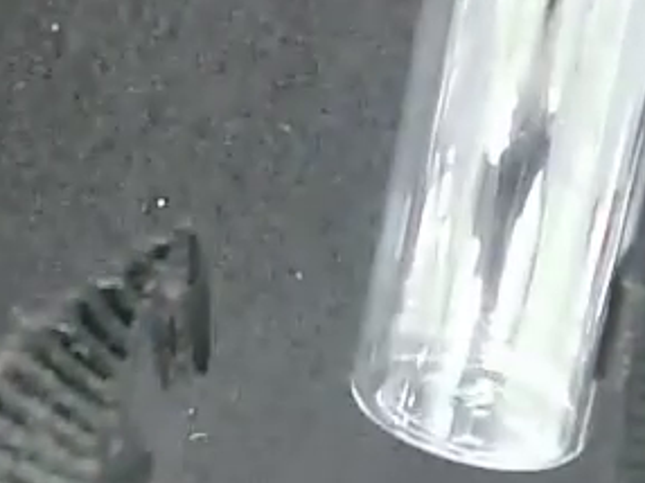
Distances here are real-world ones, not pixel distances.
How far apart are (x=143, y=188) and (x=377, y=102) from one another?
48 millimetres

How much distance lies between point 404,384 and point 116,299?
6.7 centimetres

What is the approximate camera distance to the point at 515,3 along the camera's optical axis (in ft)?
0.50

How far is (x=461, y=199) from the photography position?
16.0cm

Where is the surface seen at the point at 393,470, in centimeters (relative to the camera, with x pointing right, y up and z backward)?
(1.4, -4.6, -21.3)

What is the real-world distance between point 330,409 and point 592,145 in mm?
83

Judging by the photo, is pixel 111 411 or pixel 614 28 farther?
pixel 614 28

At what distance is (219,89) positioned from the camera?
7.51 inches

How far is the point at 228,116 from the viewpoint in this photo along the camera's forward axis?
0.19 meters

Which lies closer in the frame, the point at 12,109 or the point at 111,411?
the point at 111,411

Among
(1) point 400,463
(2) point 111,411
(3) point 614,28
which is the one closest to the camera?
(2) point 111,411

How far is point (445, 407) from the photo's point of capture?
0.549 feet

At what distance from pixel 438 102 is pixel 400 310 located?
0.114ft

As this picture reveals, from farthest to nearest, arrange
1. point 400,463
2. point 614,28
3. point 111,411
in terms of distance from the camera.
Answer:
1. point 400,463
2. point 614,28
3. point 111,411

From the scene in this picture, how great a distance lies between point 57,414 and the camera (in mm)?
100

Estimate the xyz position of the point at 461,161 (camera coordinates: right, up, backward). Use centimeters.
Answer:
(2.1, 1.2, -15.9)

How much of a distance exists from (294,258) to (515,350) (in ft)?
0.17

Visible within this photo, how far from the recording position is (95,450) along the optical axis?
0.318 feet

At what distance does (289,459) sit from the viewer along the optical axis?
0.21 meters

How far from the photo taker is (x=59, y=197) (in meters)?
0.20

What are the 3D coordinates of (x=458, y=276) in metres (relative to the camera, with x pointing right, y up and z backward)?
(0.021, -0.005, -0.163)

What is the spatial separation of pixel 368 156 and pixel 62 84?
0.06 metres
